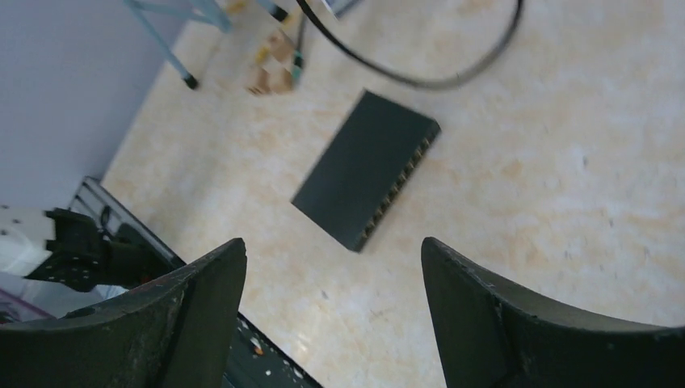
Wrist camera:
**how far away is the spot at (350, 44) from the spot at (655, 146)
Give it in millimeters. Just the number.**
351

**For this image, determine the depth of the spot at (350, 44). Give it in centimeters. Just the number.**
47.1

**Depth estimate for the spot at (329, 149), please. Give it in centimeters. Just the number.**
40.4

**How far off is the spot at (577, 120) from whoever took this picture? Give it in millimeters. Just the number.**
312

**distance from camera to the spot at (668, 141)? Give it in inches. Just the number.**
10.9

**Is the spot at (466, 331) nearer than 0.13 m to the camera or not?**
Yes

